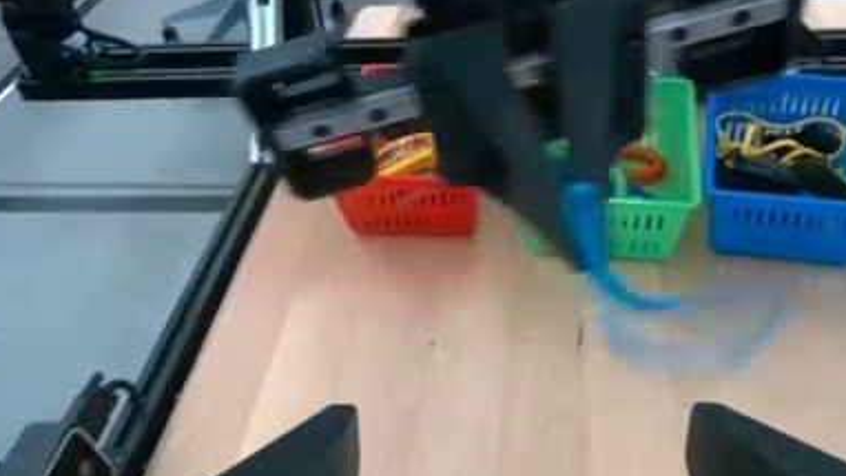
(1) What distance separates the blue basket at (x=774, y=226) from the camera?
Solution: Around 441 mm
(2) please estimate depth for the green basket at (x=647, y=220)
Solution: Around 441 mm
(3) From the tips of the fingers, how far forward along the approach axis is the red basket at (x=401, y=204)?
Solution: Around 385 mm
(4) aligned with the green basket at (x=647, y=220) within 40 mm?
Solution: No
